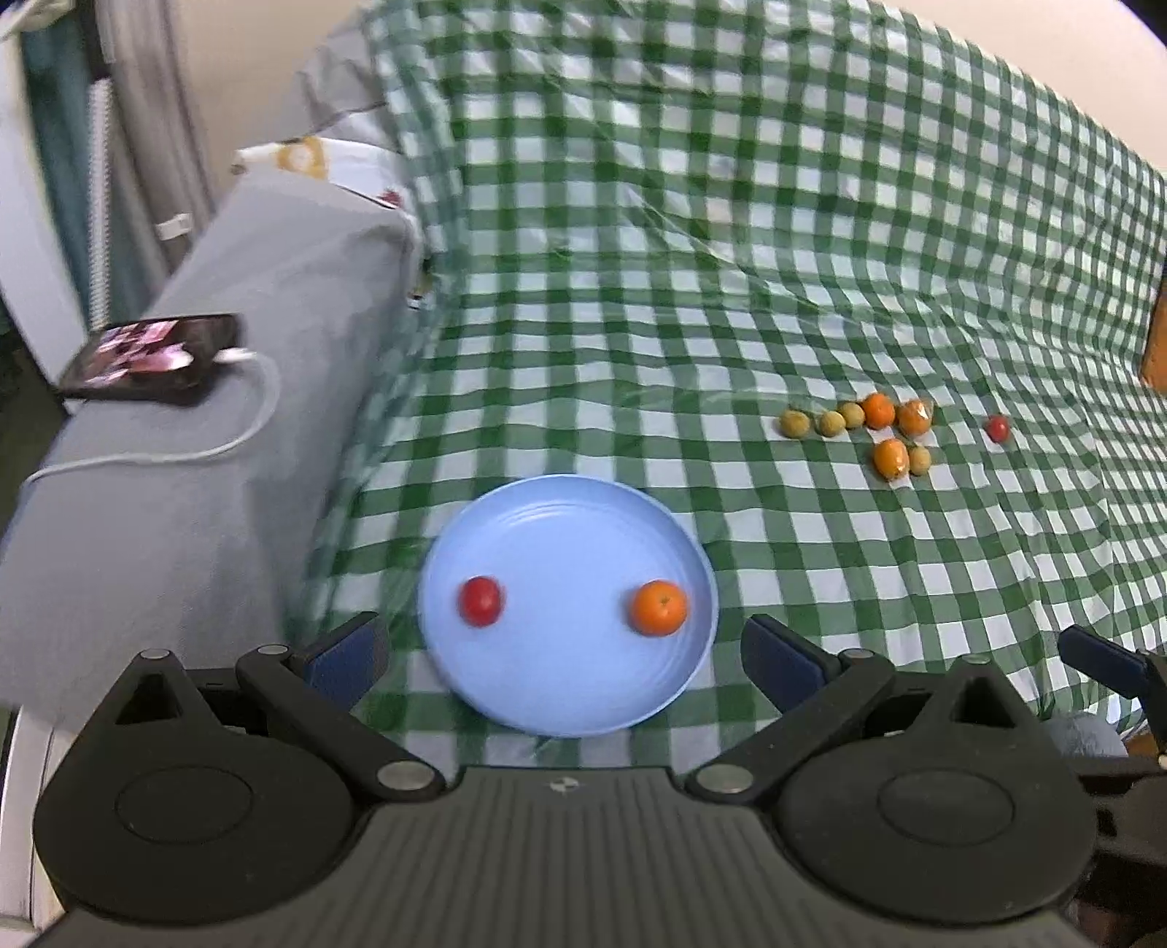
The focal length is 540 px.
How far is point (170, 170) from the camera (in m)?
0.55
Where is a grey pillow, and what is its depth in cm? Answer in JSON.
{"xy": [184, 558], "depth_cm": 23.4}
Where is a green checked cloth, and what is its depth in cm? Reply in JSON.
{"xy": [694, 219], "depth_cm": 59.8}
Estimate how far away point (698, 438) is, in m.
0.48
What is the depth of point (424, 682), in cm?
32.8
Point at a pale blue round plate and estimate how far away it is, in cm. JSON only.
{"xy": [569, 545], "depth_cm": 39.4}
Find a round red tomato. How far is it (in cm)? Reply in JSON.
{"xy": [480, 600], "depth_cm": 34.5}
